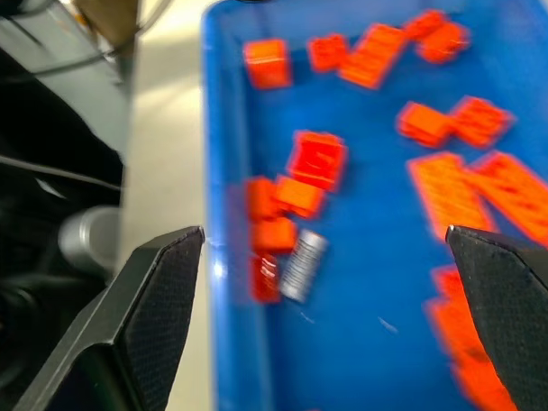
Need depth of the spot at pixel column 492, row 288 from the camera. 3.2 in
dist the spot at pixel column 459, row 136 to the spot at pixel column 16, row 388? 15.9 in
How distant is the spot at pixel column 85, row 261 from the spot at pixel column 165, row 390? 15.1 in
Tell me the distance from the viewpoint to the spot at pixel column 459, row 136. 10.2 in
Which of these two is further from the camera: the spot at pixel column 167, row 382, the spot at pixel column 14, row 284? the spot at pixel column 14, row 284
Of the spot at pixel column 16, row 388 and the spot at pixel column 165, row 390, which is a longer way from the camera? the spot at pixel column 16, row 388
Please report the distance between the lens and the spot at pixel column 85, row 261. 15.8 in
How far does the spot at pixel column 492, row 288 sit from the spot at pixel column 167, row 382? 3.0 in
